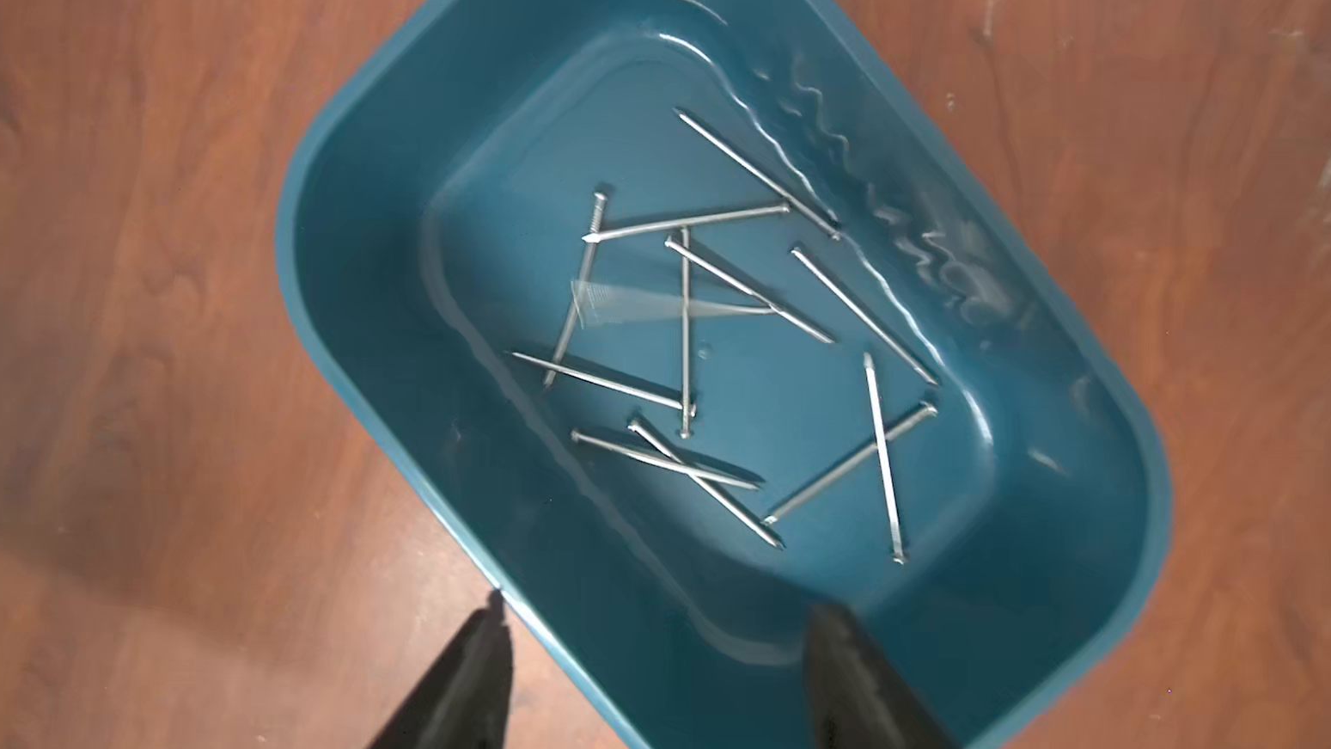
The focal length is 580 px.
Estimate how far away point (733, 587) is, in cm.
22.5
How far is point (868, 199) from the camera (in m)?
0.193
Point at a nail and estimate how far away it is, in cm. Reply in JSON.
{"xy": [579, 438], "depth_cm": 22.1}
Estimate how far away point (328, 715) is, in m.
0.233
